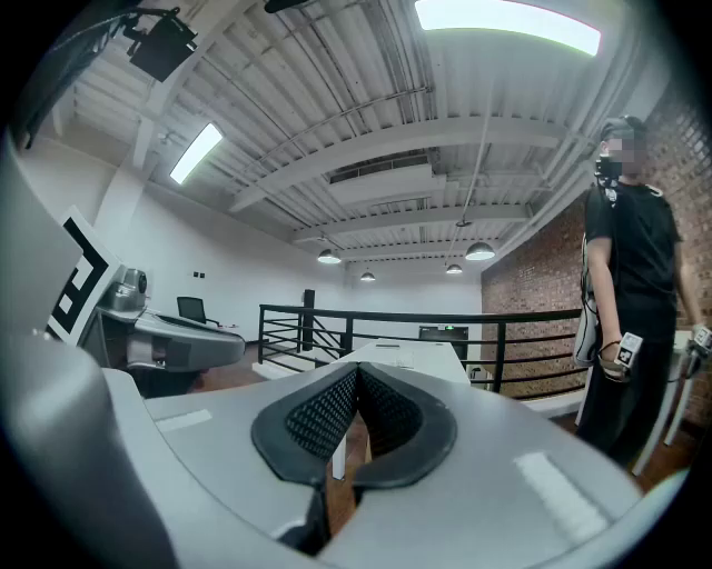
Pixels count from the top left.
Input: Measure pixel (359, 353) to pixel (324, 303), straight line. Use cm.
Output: Roughly 511cm.
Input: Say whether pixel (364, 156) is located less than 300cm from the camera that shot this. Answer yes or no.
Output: yes
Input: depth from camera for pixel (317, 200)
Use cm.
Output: Estimated at 315cm.
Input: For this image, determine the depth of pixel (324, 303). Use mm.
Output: Maybe 5883mm.
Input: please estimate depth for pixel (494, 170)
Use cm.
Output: About 167cm from the camera.
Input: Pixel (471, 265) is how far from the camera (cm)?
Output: Somewhere near 544cm.
